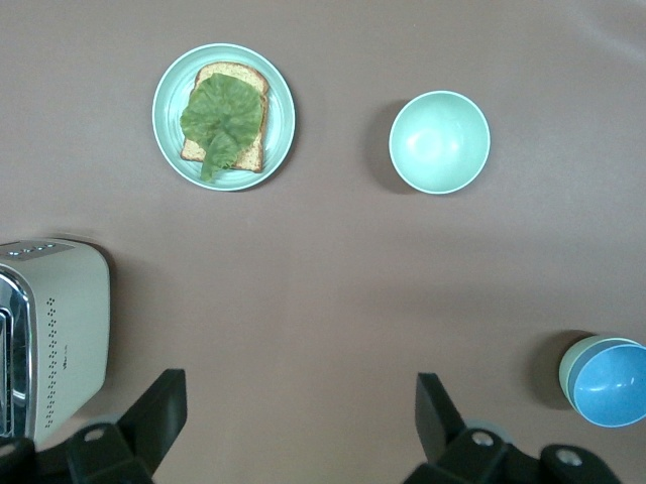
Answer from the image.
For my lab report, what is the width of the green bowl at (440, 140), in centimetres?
About 13.5cm.
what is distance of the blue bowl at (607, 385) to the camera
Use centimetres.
About 59.7cm.
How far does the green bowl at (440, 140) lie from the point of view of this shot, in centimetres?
About 56.3cm.
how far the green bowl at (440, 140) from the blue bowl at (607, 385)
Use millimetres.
About 456mm.
